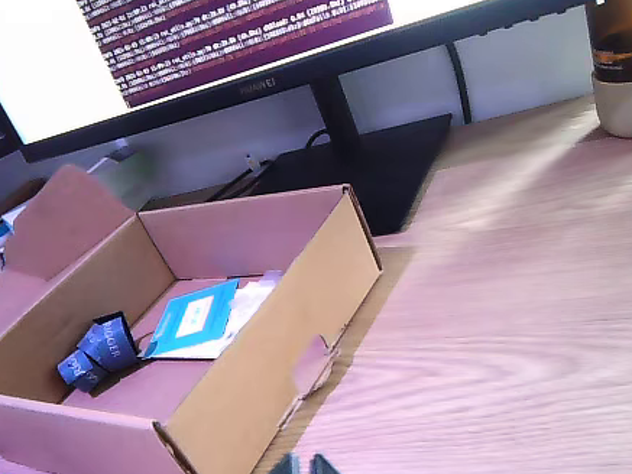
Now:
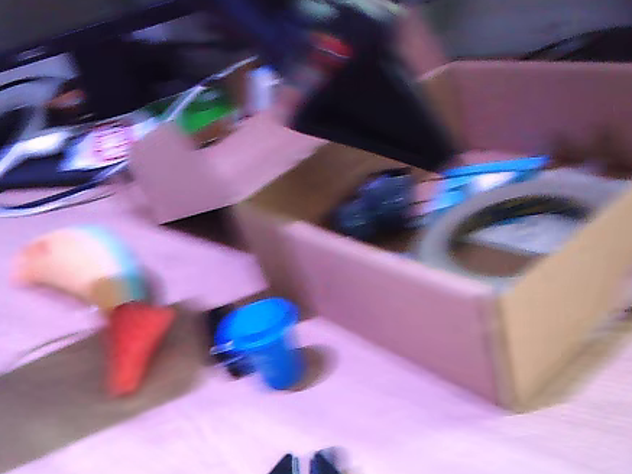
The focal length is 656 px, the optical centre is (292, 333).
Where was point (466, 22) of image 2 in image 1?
[166, 167]
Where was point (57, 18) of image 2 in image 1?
out of view
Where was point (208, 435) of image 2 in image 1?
out of view
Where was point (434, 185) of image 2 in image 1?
[150, 320]
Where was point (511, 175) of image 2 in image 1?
[212, 299]
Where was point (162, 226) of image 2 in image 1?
out of view
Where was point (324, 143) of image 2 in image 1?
[26, 313]
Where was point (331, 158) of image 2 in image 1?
[38, 323]
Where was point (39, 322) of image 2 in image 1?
out of view
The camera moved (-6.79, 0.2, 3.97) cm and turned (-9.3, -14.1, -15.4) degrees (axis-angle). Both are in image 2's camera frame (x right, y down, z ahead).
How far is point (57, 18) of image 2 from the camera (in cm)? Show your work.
Match in image 1: out of view, so can't triangulate
Estimated depth ≈ 72.4 cm
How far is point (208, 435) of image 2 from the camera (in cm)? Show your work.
Match in image 1: out of view, so can't triangulate
Estimated depth ≈ 35.2 cm
